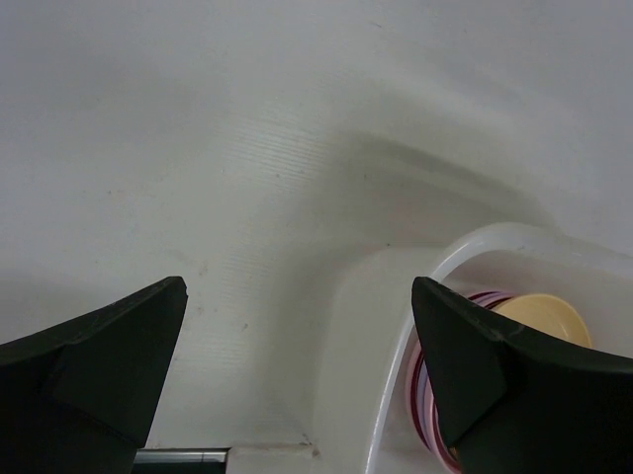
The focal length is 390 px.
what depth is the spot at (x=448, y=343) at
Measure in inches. 4.4 inches
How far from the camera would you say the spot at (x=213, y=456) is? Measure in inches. 13.5 inches
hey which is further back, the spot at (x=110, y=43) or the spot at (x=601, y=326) The spot at (x=601, y=326)
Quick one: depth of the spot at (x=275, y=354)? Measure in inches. 14.1 inches
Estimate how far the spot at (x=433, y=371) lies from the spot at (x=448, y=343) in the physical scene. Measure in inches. 0.7 inches
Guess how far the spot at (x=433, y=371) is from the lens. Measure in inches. 4.9 inches
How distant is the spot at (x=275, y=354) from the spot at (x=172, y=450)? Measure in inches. 4.7 inches
